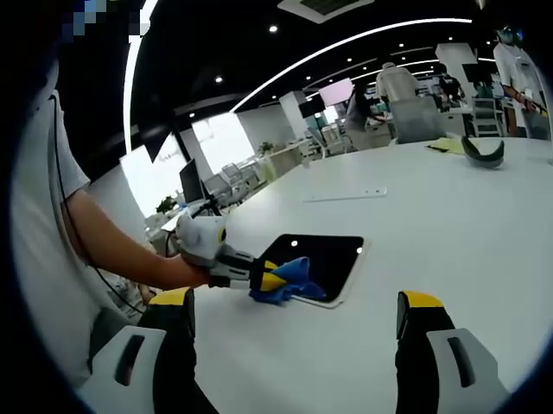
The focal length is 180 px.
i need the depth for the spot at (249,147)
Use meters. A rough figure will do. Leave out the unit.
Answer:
5.18
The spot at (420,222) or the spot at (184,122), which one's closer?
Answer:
spot at (420,222)
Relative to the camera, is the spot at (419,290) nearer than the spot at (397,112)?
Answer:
Yes
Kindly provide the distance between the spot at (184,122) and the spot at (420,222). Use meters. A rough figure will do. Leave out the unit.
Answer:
5.20
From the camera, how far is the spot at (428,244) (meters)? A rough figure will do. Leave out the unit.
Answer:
0.23
